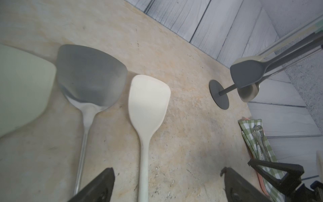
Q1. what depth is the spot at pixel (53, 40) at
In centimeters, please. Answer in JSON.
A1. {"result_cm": 19.6}

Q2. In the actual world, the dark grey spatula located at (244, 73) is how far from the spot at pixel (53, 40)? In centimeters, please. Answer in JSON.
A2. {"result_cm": 49.1}

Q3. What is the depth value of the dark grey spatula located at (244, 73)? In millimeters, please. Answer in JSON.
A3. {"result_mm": 376}

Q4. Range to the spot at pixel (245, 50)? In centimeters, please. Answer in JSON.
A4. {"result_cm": 63.3}

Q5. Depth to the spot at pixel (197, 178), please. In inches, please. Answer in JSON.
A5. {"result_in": 10.7}

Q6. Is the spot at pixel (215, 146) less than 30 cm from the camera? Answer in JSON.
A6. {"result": false}

